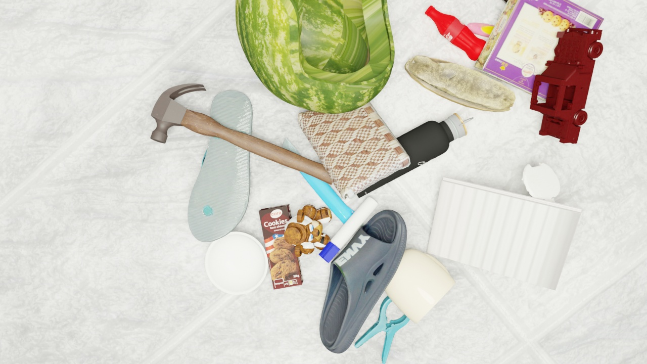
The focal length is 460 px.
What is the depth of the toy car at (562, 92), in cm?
71.5
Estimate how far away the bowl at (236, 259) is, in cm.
82.2
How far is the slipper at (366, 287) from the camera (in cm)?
77.4
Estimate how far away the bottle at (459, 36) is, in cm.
78.3
